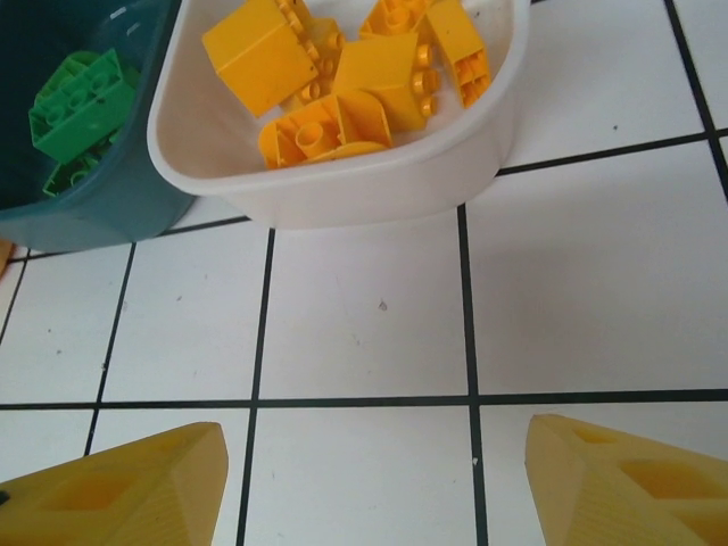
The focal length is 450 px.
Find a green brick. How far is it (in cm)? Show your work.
Position in the image: (87, 105)
Opposite edges: (33, 138), (131, 68)
Size in the image = sqrt((131 - 33)^2 + (138 - 68)^2) = 120 px
Actual size ≈ 6.7 cm
Depth = focal length * actual size / size in the image = 450 * 6.7 / 120 = 25.1 cm
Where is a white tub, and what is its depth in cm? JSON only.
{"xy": [200, 131], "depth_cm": 22.4}
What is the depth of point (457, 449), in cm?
17.0
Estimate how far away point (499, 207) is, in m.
0.198
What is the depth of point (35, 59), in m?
0.316
